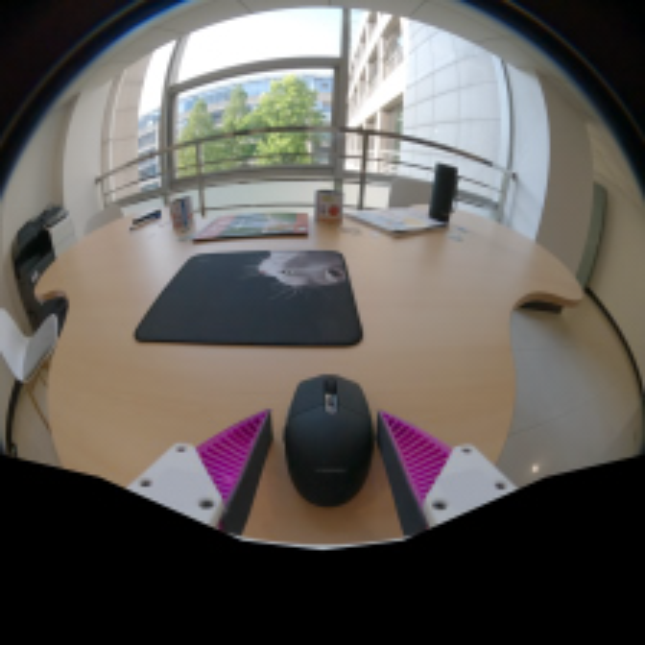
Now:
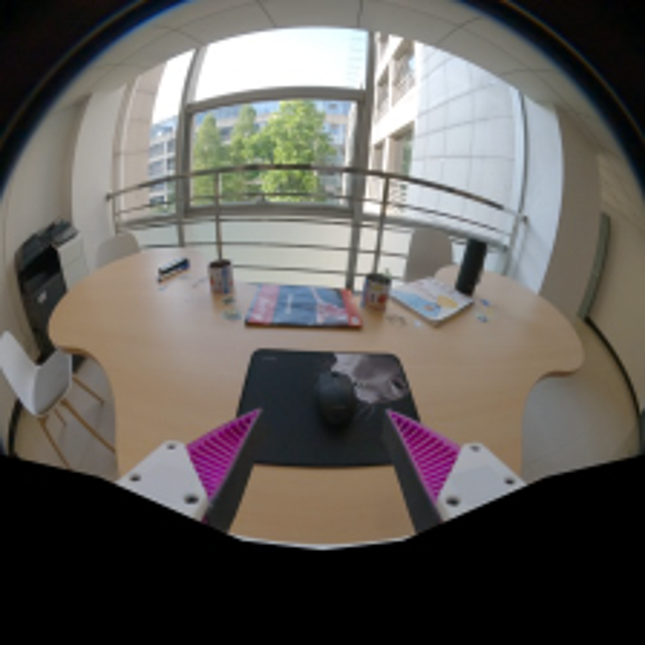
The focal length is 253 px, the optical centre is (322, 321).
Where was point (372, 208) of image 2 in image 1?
[354, 164]
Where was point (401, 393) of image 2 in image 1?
[337, 279]
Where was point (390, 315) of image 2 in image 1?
[345, 228]
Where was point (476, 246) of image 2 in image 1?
[446, 171]
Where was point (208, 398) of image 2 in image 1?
[138, 294]
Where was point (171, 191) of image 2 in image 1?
[156, 167]
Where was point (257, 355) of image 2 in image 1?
[194, 259]
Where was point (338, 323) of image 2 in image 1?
[283, 232]
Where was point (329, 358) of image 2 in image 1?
[263, 255]
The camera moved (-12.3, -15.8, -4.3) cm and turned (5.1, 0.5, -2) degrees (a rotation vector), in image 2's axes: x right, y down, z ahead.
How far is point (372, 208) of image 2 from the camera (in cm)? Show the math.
Same point in image 1: (354, 164)
Lens distortion: too large to triangulate
Depth: about 179.6 cm
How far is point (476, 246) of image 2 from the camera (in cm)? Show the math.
Same point in image 1: (446, 171)
Lens distortion: too large to triangulate
Depth: about 72.9 cm
